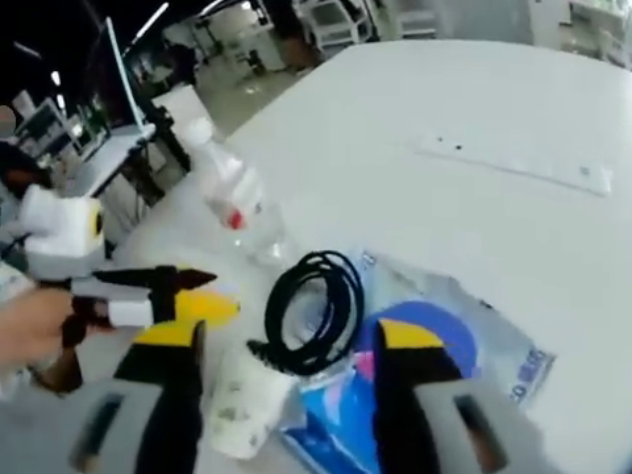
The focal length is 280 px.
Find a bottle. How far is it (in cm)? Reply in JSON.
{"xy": [232, 186], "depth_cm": 25.2}
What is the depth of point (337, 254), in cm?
24.7
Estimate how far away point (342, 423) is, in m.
0.138
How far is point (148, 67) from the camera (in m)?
4.634
